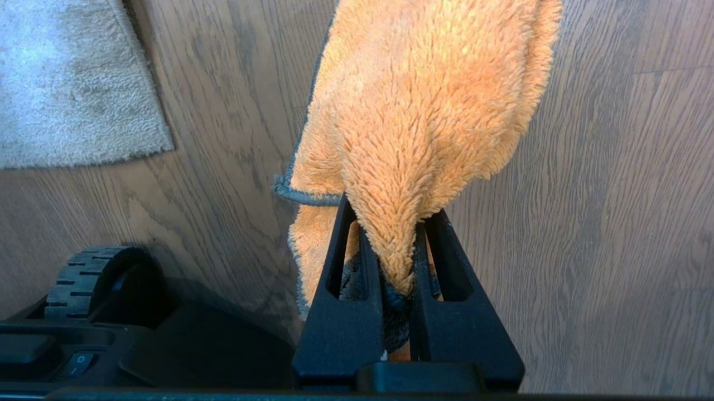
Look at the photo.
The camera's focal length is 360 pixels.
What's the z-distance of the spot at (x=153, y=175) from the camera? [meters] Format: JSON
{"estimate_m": 0.461}
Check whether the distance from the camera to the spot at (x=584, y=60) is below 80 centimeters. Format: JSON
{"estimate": true}
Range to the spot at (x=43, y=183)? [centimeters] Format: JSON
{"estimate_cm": 46.9}
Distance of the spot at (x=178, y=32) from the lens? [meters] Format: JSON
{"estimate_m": 0.386}
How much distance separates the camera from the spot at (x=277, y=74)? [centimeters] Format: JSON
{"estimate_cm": 40.2}
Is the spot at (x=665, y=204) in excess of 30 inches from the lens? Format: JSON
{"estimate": false}
